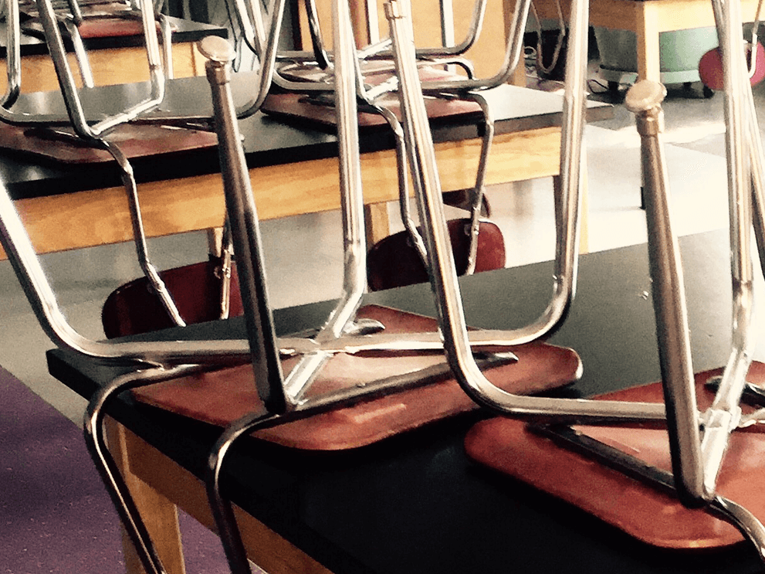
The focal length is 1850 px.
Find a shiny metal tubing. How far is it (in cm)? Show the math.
Position in the image: (670, 304)
Opposite edges: (644, 82), (692, 504)
Size in pixels = sqrt((692 - 644)^2 + (504 - 82)^2) = 425 px
Real size: about 34.2 cm
Depth = focal length * real size / size in pixels = 1850 * 34.2 / 425 = 148.9 cm
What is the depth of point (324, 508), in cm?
176.1
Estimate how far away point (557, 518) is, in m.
1.699
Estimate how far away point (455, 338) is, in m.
1.697
